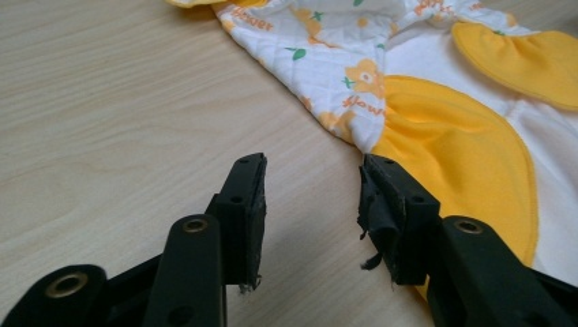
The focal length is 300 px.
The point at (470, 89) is 0.0 cm above the table.
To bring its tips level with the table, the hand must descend 2.6 cm.
